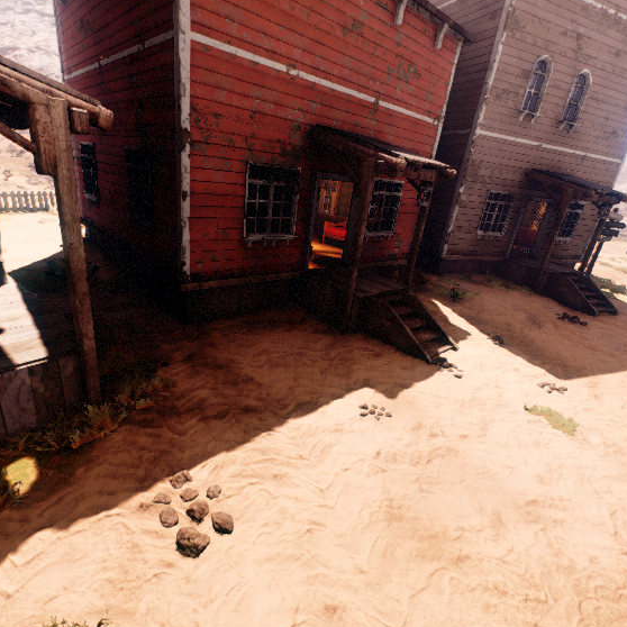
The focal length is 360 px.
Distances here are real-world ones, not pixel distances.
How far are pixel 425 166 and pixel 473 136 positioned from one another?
521cm

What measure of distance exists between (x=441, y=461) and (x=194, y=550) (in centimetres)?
313

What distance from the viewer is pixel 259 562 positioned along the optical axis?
3146mm

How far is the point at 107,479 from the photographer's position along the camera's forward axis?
3.71m

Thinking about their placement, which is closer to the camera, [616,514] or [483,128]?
[616,514]

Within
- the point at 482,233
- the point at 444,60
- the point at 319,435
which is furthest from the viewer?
the point at 482,233

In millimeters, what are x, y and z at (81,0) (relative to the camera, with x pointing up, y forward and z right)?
(7312, 8428, -5455)

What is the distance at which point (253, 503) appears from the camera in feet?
12.0

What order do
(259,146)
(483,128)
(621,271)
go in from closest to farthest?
(259,146) < (483,128) < (621,271)

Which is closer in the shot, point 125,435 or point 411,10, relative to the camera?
point 125,435

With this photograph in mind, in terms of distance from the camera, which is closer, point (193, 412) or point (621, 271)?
point (193, 412)

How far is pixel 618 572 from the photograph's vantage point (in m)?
3.54

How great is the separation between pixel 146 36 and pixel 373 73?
4849mm

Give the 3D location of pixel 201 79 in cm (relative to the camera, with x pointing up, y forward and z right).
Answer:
(384, 597, -186)

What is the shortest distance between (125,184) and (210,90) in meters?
3.54

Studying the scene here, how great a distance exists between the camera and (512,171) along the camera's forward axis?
13230mm

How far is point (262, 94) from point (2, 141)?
26.0 metres

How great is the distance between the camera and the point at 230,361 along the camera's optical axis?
6319 mm

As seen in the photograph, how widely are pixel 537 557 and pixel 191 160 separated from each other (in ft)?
23.7

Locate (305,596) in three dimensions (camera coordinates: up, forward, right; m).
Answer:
(-2.37, 2.93, -0.08)

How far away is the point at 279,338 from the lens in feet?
24.4

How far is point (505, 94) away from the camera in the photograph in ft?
39.0

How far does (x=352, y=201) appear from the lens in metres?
9.69
